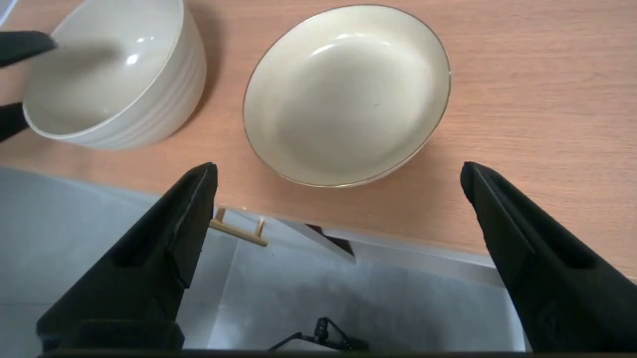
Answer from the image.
The shallow cream bowl near (x=348, y=93) sits 26.8cm from the camera.
The z-distance from the camera to pixel (x=82, y=220) is 56.8cm.
Looking at the deep white bowl near (x=109, y=75) and pixel (x=478, y=334), what sits nearer the lens is the deep white bowl near (x=109, y=75).
The direct distance between the shallow cream bowl near (x=348, y=93) and the deep white bowl near (x=109, y=75) works out to 23.5cm.
In camera coordinates, pixel (x=519, y=91) has a depth of 23.2cm.
Pixel (x=375, y=45) appears at a camera distance of 26.8cm.
From the lens, pixel (x=305, y=38) is about 27.9cm away.
Pixel (x=204, y=157) is at a depth of 28.3cm.
